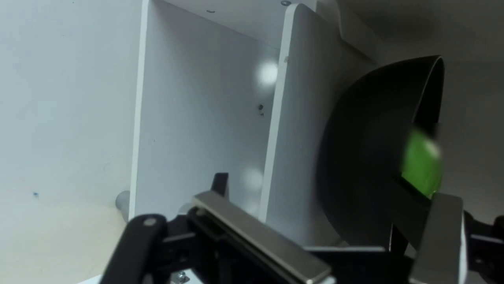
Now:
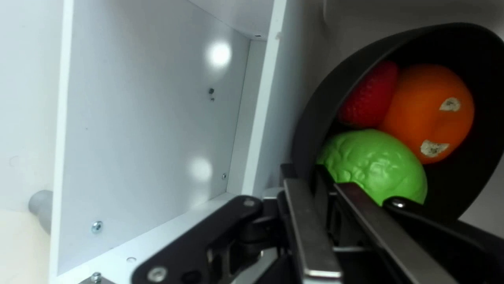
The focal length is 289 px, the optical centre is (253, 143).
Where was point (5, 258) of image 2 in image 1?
[98, 242]
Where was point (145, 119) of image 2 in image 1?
[200, 133]
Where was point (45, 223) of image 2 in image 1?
[125, 217]
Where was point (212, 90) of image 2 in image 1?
[261, 106]
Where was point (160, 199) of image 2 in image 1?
hidden
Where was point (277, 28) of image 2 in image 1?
[285, 54]
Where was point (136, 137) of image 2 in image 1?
[193, 148]
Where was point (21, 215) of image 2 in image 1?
[110, 210]
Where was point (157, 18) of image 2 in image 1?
[209, 50]
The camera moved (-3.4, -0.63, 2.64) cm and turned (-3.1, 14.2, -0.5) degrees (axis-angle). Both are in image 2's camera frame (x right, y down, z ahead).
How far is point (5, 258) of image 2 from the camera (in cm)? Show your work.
In image 1: (98, 242)
Lens distortion: small
With the camera's turn undone = (98, 242) rotated by (3.1, -14.2, 0.5) degrees = (-8, 240)
Disparity in y = 240 − 258 = -18 px
Pixels from centre = 240 − 143 = 97 px
Depth = (focal length × move down − pixels from centre × move ahead) / disparity = (289 × (-0.63) − 97 × 2.64) / (-18) = (-182.07 − 256.08) / (-18) = -438.15 / (-18) = 24.3 cm
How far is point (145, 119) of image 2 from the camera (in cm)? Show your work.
In image 1: (200, 133)
Lens distortion: small
With the camera's turn undone = (200, 133) rotated by (3.1, -14.2, 0.5) degrees = (121, 115)
Disparity in x = 121 − 145 = -24 px
Pixels from centre = 121 − 253 = -132 px
Depth = (focal length × move right − pixels from centre × move ahead) / disparity = (289 × (-3.4) − (-132) × 2.64) / (-24) = (-982.6 − (-348.48)) / (-24) = -634.12 / (-24) = 26.4 cm
